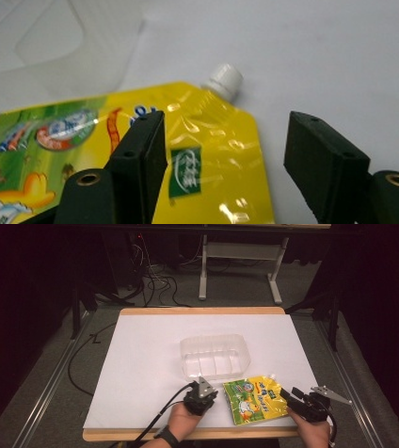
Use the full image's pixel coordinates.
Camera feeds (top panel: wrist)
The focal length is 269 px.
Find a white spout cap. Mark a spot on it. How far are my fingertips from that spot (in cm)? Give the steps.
Where the fingertips would meet: pixel (223, 137), depth: about 11.2 cm
White spout cap: pixel (224, 78), depth: about 17.7 cm
Forward = object depth - fingertip depth = 17.7 - 11.2 = 6.5 cm
Right of the fingertips: about 0.6 cm
Down from the fingertips: about -3.5 cm
Straight-line distance = sqrt(forward^2 + right^2 + down^2) = sqrt(6.5^2 + 0.6^2 + (-3.5)^2) = 7.4 cm
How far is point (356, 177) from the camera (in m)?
0.070
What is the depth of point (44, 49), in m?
0.233
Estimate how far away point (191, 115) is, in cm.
17.1
